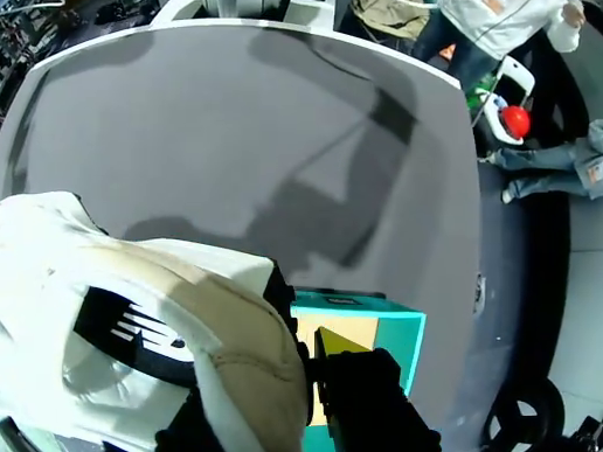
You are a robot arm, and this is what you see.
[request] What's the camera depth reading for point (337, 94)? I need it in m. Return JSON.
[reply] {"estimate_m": 0.486}
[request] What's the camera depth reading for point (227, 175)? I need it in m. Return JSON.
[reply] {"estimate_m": 0.428}
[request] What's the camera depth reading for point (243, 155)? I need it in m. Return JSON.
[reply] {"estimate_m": 0.437}
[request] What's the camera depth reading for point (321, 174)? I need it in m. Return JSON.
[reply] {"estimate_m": 0.456}
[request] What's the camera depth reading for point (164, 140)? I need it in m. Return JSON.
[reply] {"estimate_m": 0.417}
